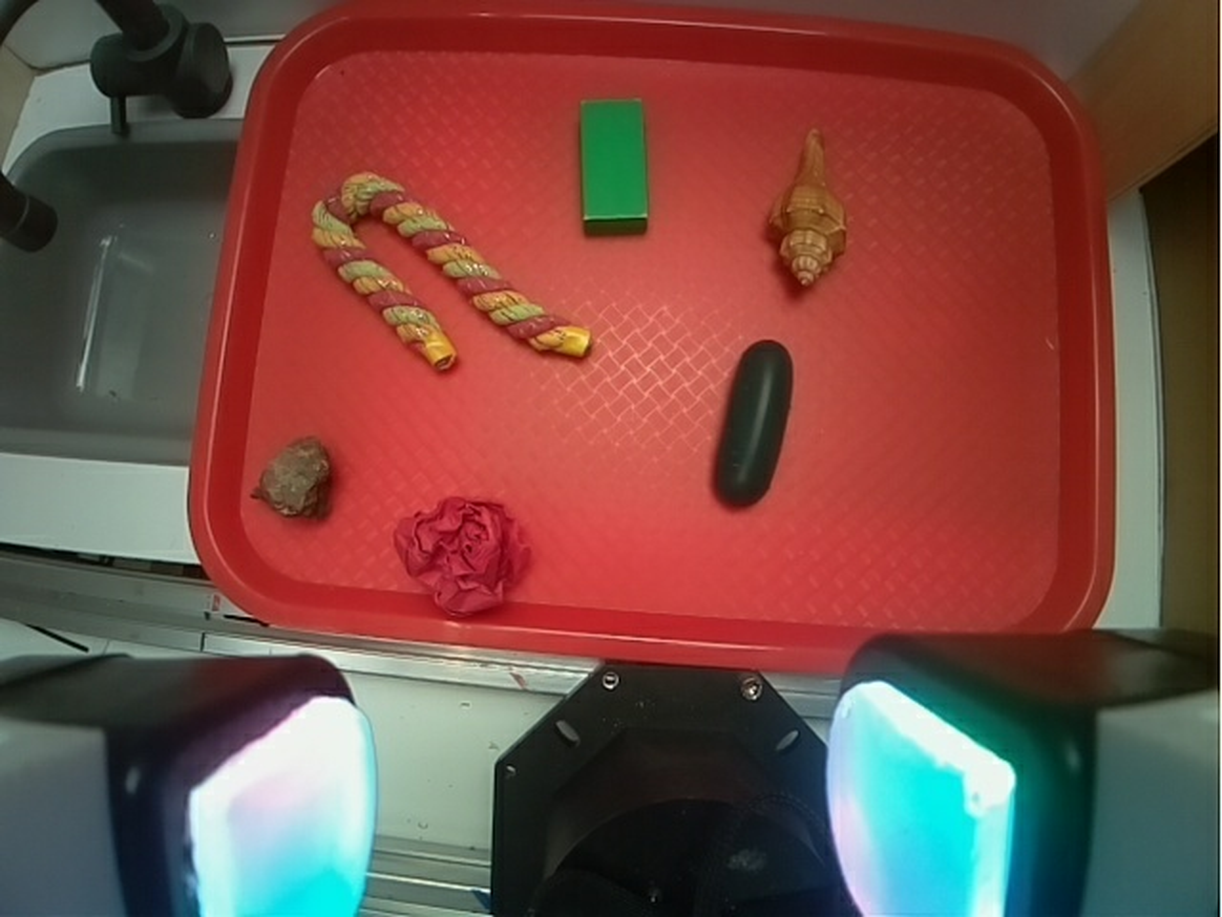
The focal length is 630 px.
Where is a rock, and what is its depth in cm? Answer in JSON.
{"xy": [294, 478], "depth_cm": 27.0}
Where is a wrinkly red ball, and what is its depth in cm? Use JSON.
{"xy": [463, 554], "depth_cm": 25.8}
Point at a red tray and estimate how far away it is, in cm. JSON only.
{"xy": [955, 289], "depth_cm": 29.7}
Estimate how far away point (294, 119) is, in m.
0.31
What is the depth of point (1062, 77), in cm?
30.3
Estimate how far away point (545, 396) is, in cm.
29.7
